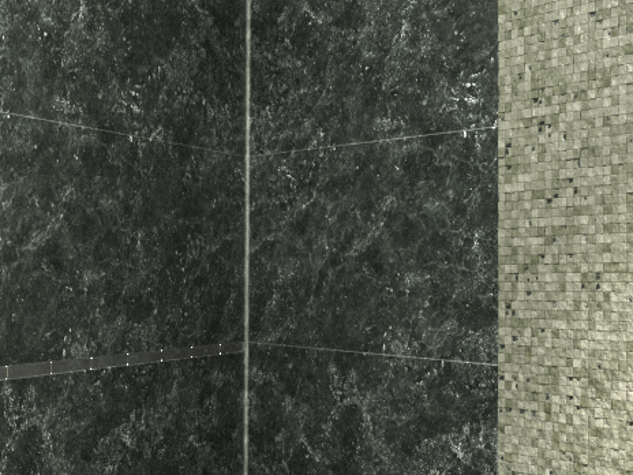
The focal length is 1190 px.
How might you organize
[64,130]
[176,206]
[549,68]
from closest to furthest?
[549,68] < [64,130] < [176,206]

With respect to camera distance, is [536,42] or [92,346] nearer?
[536,42]

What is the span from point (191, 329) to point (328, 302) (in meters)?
0.38

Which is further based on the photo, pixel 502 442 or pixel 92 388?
pixel 92 388

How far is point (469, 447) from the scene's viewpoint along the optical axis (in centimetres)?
279

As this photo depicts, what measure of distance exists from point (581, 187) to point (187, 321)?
1224 mm

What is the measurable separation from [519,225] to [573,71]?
363 mm

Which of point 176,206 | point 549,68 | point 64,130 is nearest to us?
point 549,68

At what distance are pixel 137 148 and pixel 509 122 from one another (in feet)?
3.16

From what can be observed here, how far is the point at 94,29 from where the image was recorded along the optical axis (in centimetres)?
291

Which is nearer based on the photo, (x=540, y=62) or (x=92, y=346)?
(x=540, y=62)

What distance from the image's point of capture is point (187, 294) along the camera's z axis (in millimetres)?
3267

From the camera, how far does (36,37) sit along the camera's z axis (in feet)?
8.93

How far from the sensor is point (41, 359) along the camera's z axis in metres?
2.72

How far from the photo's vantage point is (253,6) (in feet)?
11.7

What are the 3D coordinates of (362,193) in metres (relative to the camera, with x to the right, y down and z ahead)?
(0.12, -0.12, 3.13)

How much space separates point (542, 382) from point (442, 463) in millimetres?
392

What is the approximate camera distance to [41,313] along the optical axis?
8.94 ft

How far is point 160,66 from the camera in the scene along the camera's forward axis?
3160mm

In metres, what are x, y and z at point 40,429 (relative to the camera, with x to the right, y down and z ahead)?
(-0.62, 0.43, 2.71)

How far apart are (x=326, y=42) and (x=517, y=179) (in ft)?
2.70

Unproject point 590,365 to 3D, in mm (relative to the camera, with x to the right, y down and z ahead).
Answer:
(583, 271, 2499)

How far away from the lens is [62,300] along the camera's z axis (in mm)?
2790
